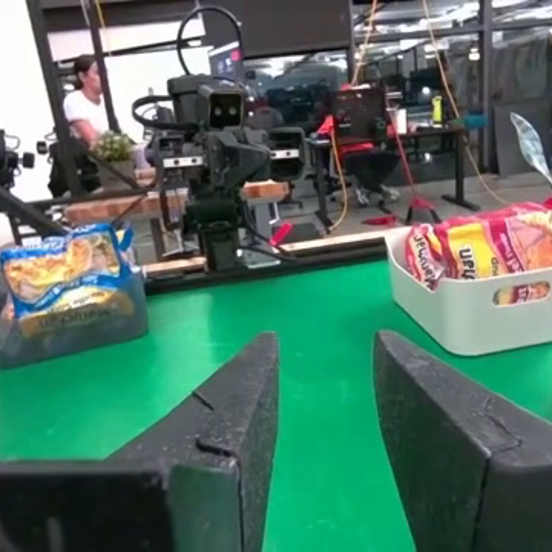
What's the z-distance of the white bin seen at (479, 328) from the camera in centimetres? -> 46.2 cm
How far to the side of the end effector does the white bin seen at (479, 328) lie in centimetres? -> right by 16.1 cm
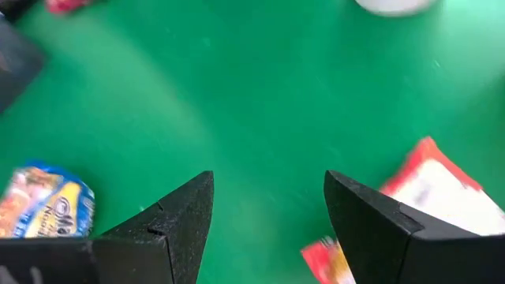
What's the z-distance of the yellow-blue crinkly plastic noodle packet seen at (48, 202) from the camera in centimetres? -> 26.6 cm
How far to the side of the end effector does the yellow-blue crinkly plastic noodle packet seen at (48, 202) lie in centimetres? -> left by 22.1 cm
